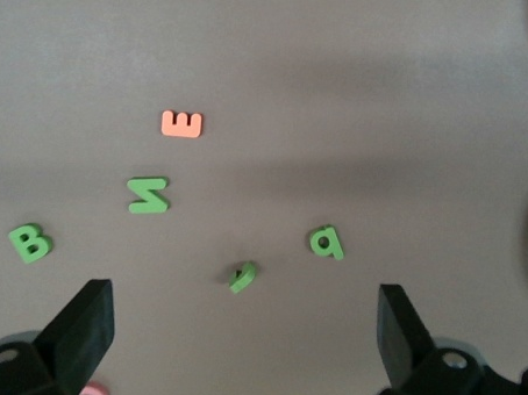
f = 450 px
Operator: For a two-finger grasp, how wide is the small green letter @ 29,239 (cm)?
Robot: 2.4
